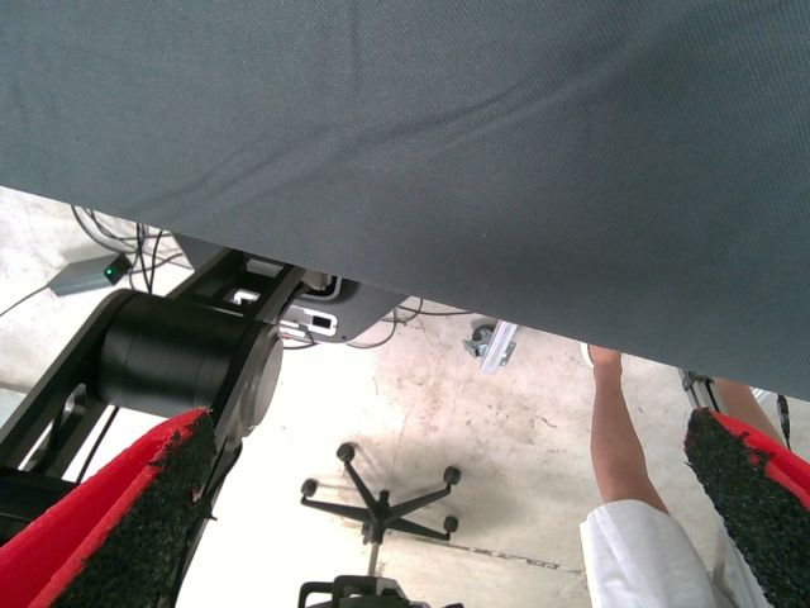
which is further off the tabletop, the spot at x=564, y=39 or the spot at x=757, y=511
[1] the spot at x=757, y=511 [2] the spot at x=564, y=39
1

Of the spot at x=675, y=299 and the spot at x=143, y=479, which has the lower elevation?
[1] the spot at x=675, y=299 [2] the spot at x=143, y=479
1

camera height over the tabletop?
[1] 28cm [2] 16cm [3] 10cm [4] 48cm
2

